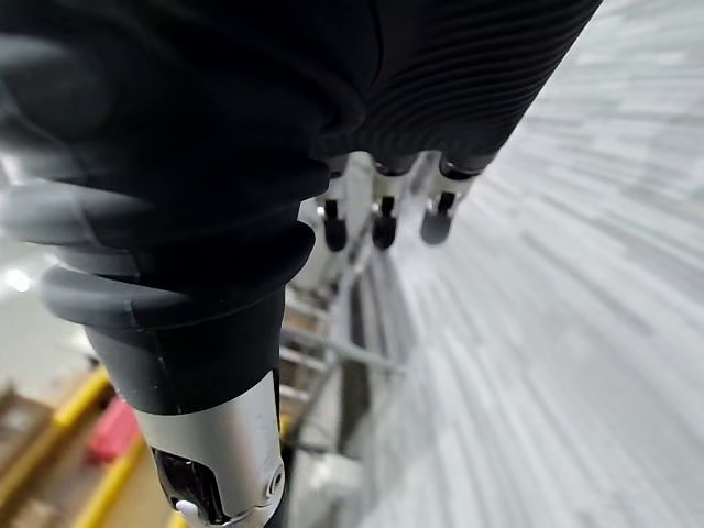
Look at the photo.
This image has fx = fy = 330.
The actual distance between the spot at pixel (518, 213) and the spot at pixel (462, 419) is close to 64.4cm.
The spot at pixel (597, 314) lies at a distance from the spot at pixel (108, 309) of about 83.3cm.
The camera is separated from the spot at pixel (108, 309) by 6.3cm.
